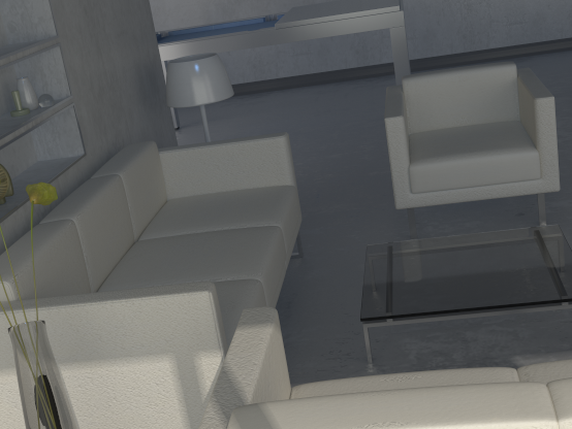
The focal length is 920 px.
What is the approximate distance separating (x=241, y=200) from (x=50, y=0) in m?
1.14

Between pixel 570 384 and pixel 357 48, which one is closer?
pixel 570 384

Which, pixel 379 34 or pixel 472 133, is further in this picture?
pixel 379 34

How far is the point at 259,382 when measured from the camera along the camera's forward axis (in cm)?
195

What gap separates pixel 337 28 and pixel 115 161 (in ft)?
9.38

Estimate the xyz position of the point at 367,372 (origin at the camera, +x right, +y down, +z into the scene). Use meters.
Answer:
(0.28, 0.54, 3.12)

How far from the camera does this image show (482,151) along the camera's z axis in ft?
13.7

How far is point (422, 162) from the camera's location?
419 centimetres

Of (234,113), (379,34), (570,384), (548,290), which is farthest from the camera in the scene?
(379,34)

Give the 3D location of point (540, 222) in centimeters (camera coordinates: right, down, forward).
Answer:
(117, 4, 422)

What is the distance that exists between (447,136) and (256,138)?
984 mm

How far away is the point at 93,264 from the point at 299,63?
19.3 ft

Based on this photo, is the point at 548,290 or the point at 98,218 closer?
the point at 548,290

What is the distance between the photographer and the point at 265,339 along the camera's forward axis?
2.11 m

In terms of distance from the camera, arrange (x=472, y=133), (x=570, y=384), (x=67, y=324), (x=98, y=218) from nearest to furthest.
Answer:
(x=570, y=384) → (x=67, y=324) → (x=98, y=218) → (x=472, y=133)

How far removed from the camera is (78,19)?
4.06 metres

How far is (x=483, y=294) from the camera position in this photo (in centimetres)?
313

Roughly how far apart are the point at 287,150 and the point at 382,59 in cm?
479

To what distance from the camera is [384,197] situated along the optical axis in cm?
503

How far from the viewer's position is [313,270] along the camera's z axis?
413 centimetres

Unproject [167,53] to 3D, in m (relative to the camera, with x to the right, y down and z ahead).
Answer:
(-0.83, -1.14, 6.50)

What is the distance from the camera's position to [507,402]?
1552mm

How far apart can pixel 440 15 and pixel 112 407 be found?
6692 millimetres
